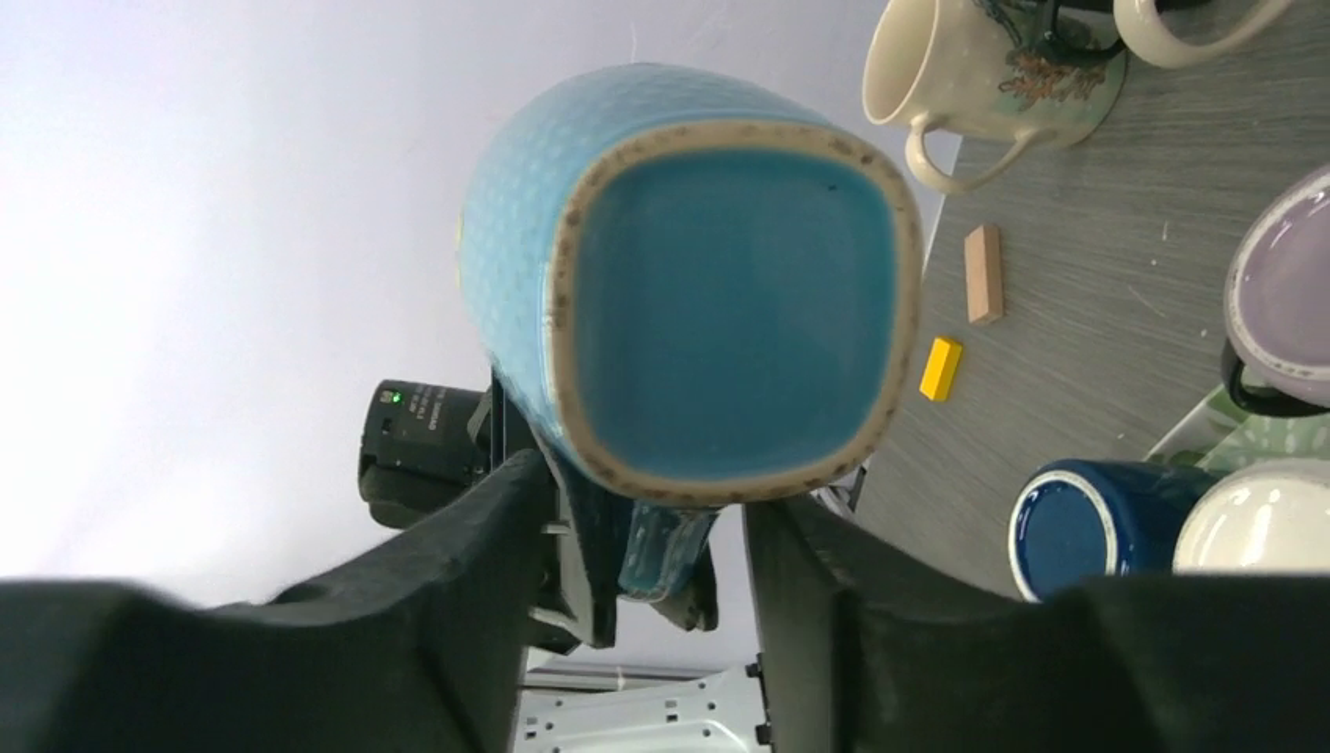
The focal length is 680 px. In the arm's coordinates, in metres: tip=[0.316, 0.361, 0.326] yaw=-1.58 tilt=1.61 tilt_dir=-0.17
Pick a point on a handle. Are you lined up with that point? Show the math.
Handle: pixel (1170, 54)
Going straight down, the gripper lands: right of the image
Error right in the image ≈ 0.082 m (measured in the arm's xy plane; from this camera angle, the point appears left of the landing spot)
Error up in the image ≈ 0.193 m
Image right, in the arm's axes = (cos(yaw), sin(yaw)) = (cos(-1.58), sin(-1.58)) = (-0.009, -1.000)
Image up, in the arm's axes = (-sin(yaw), cos(yaw)) = (1.000, -0.009)
Move = error right · image right + error up · image up = 0.082 · (-0.009, -1.000) + 0.193 · (1.000, -0.009) = (0.192, -0.084) m
Target = tip + move = (0.316, 0.361) + (0.192, -0.084) = (0.508, 0.277) m
Length of the move = √(0.192² + (-0.084)²) = 0.210 m
Lined up (within 0.02 m)? 0.210 ≥ 0.02, so no
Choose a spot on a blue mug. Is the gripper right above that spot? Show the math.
Blue mug: pixel (1101, 510)
Going straight down, the gripper lands: right of the image
Error right in the image ≈ -0.074 m
Error up in the image ≈ 0.083 m
Image right, in the arm's axes = (cos(yaw), sin(yaw)) = (cos(-1.58), sin(-1.58)) = (-0.009, -1.000)
Image up, in the arm's axes = (-sin(yaw), cos(yaw)) = (1.000, -0.009)
Move = error right · image right + error up · image up = -0.074 · (-0.009, -1.000) + 0.083 · (1.000, -0.009) = (0.084, 0.073) m
Target = tip + move = (0.316, 0.361) + (0.084, 0.073) = (0.400, 0.434) m
Length of the move = √(0.084² + 0.073²) = 0.111 m
Lined up (within 0.02 m)? 0.111 ≥ 0.02, so no
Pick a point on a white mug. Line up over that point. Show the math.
White mug: pixel (957, 77)
Going straight down, the gripper lands: right of the image
Error right in the image ≈ 0.029 m (measured in the arm's xy plane; from this camera angle, the point appears left of the landing spot)
Error up in the image ≈ 0.325 m
Image right, in the arm's axes = (cos(yaw), sin(yaw)) = (cos(-1.58), sin(-1.58)) = (-0.009, -1.000)
Image up, in the arm's axes = (-sin(yaw), cos(yaw)) = (1.000, -0.009)
Move = error right · image right + error up · image up = 0.029 · (-0.009, -1.000) + 0.325 · (1.000, -0.009) = (0.325, -0.032) m
Target = tip + move = (0.316, 0.361) + (0.325, -0.032) = (0.641, 0.329) m
Length of the move = √(0.325² + (-0.032)²) = 0.327 m
Lined up already (within 0.02 m)? 0.327 ≥ 0.02, so no
